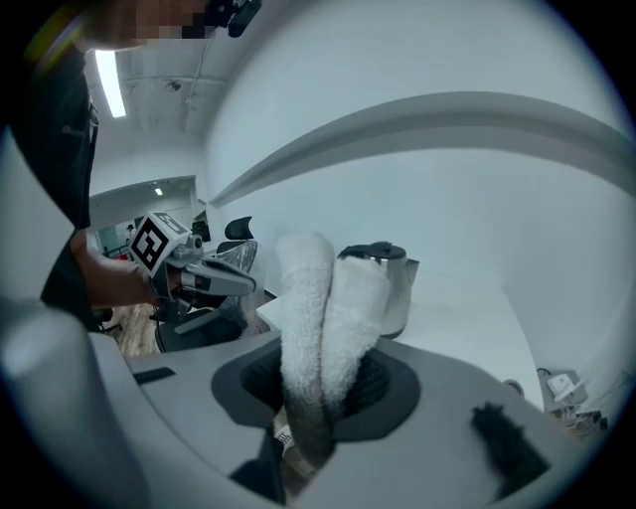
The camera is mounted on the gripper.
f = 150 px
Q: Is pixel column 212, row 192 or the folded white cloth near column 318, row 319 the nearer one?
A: folded white cloth near column 318, row 319
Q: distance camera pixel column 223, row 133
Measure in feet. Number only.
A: 4.8
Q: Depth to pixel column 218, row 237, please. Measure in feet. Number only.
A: 9.5
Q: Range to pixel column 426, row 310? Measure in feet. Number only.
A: 1.2
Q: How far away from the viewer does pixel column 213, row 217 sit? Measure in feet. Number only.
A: 9.3
